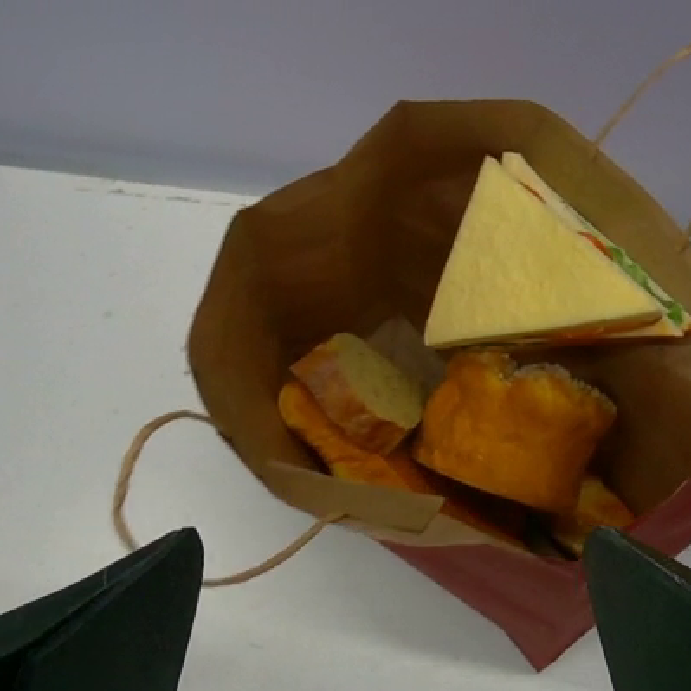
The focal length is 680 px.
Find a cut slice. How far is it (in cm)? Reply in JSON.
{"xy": [355, 387], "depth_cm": 43.4}
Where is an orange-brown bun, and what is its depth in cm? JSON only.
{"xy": [511, 426], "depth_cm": 41.8}
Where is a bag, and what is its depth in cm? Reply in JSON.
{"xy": [523, 581], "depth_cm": 33.1}
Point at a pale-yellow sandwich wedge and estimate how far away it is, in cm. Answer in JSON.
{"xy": [529, 269], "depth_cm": 36.5}
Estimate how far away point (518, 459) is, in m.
0.418
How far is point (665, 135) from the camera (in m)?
0.557
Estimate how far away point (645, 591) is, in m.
0.116
